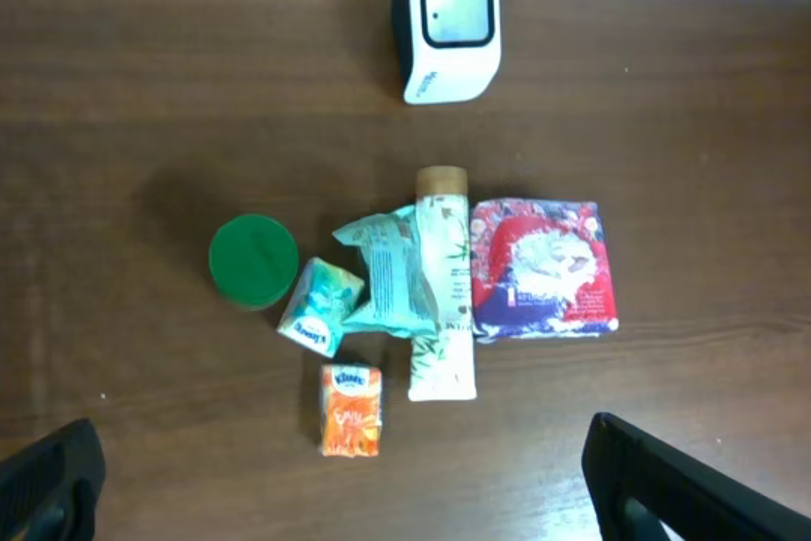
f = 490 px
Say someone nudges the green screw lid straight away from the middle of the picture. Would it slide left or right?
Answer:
left
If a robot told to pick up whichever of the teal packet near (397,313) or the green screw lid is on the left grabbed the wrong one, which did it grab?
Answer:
the teal packet
